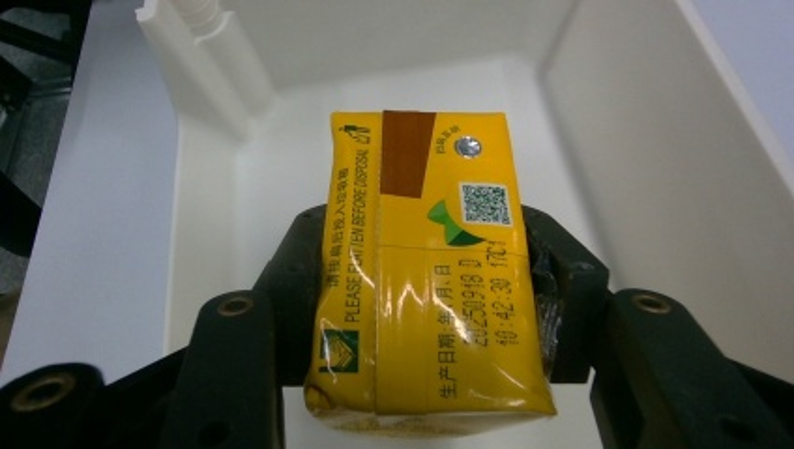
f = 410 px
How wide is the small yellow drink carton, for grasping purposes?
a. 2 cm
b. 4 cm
b. 4 cm
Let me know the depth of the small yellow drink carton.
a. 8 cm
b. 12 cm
a. 8 cm
